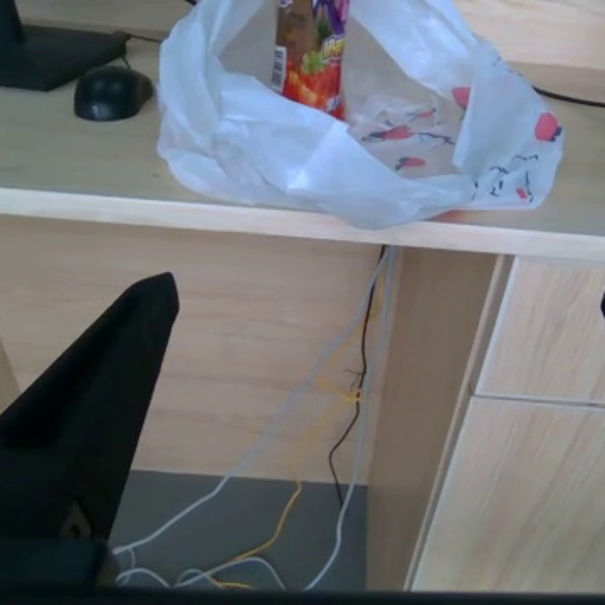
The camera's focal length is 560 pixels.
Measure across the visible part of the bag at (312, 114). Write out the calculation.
Physical size ≈ 28.0 cm
Endpoints: (163, 114), (552, 114)
Size in pixels = 552 - 163 = 389 px
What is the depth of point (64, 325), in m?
1.03
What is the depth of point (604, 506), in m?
0.53
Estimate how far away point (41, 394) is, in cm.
8.7
